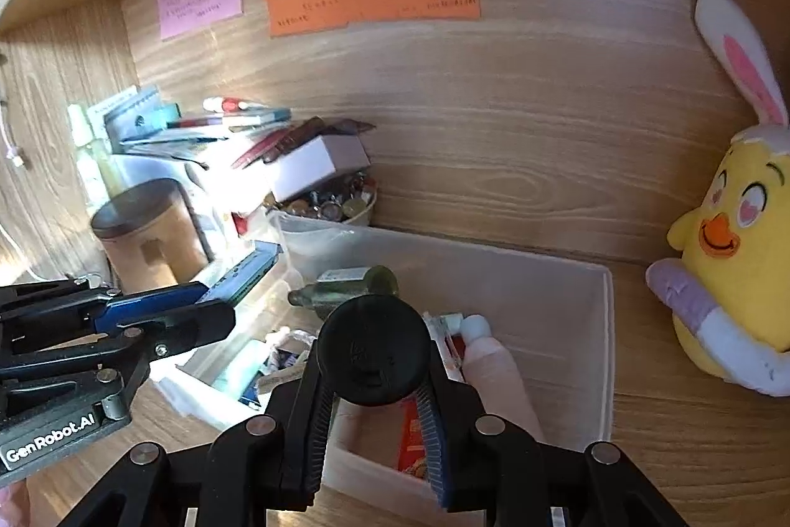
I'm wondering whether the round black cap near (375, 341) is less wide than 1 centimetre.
No

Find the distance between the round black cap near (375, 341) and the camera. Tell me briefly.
Along the camera's viewing axis, the round black cap near (375, 341) is 9.5 centimetres out.

